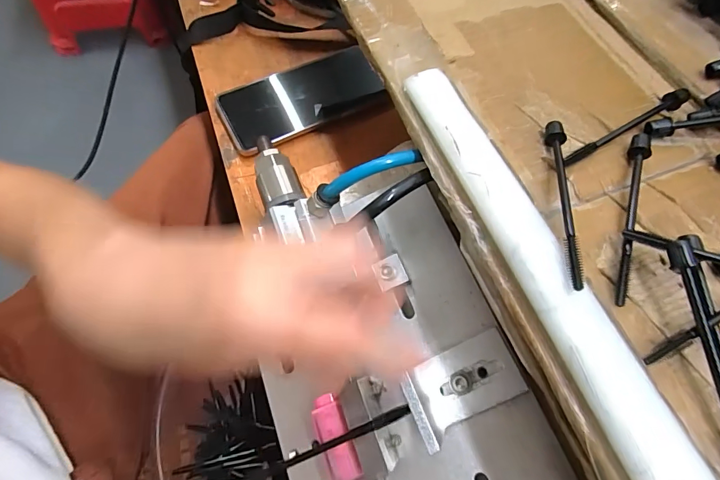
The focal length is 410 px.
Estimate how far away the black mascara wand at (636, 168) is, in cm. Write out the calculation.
Opposite edges: (641, 131), (625, 303)
Real size ≈ 8.7 cm
Size in the image = sqrt((641 - 625)^2 + (303 - 131)^2) = 173 px
Distance from the camera = focal length * real size / size in the image = 410 * 8.7 / 173 = 20.6 cm
